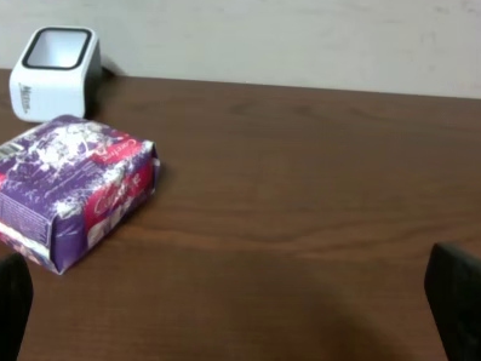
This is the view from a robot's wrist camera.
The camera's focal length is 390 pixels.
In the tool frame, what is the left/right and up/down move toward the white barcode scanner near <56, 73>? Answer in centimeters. The gripper should go 19.3 cm to the left and 4.4 cm down.
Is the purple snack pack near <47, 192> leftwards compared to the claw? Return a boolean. true
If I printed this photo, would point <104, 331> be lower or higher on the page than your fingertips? Point <104, 331> is lower in the photo.
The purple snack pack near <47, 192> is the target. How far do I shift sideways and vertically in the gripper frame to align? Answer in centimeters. In the gripper's own frame, pointing the fingers straight at the purple snack pack near <47, 192> calls for a shift of 12.5 cm to the left and 7.8 cm down.
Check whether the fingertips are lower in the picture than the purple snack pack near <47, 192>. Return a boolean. True.
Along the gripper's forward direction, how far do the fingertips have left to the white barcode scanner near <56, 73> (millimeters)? Roughly 373 mm.
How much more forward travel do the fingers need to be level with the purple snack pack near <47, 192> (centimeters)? Something like 16.9 cm.
